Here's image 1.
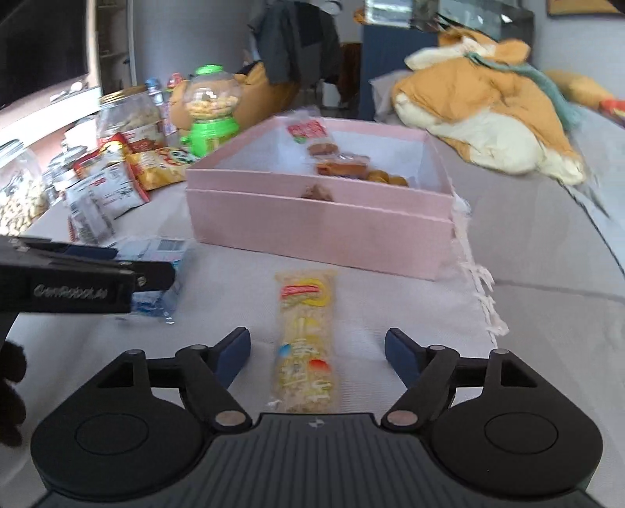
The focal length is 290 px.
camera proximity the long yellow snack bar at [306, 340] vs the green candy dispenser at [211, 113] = long yellow snack bar
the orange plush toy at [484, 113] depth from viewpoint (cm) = 64.1
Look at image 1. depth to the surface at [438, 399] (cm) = 6.1
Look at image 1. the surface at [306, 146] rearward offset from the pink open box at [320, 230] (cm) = 12.7
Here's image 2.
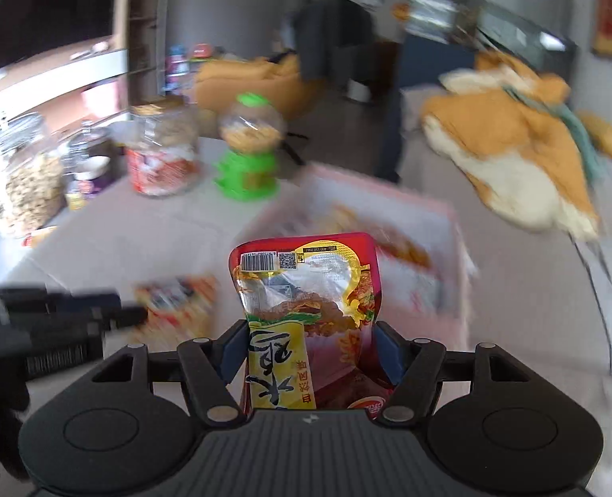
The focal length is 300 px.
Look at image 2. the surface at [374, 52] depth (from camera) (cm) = 131.7
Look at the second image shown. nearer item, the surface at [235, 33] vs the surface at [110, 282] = surface at [110, 282]
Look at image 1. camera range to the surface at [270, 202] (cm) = 19.2
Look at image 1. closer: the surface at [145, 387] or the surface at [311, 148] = surface at [145, 387]
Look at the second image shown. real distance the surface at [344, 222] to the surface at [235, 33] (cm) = 393.7
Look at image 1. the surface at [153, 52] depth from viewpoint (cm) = 208.2
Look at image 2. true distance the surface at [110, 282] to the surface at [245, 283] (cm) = 23.3
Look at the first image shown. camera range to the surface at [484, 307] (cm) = 18.1
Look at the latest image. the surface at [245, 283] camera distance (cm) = 13.9
